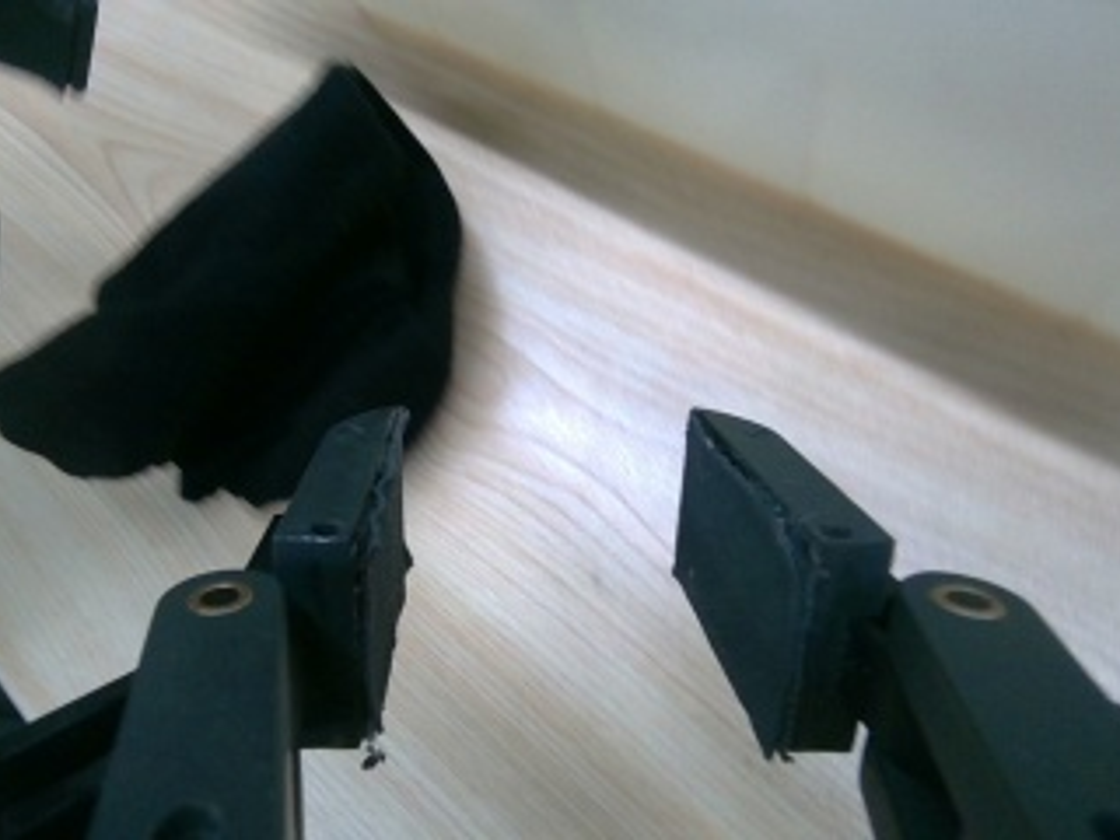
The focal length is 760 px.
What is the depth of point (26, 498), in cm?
20.7
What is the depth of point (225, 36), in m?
0.256
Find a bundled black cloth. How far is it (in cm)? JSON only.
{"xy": [271, 323], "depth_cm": 19.1}
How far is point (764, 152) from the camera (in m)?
0.163
